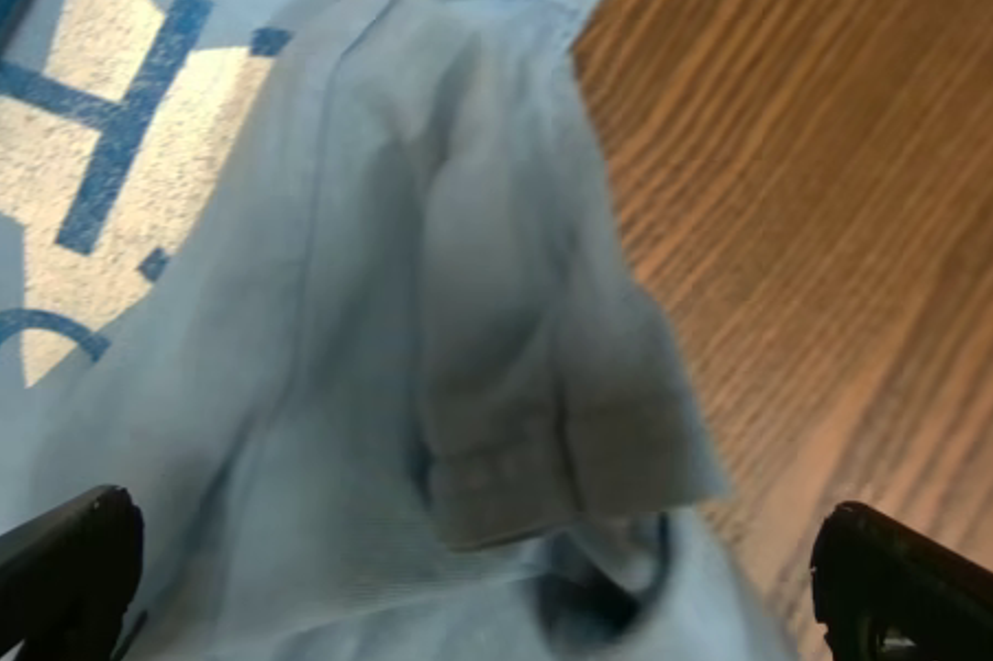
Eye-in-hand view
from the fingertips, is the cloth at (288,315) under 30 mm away No.
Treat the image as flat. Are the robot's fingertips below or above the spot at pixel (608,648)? Above.
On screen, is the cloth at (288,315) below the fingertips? No.
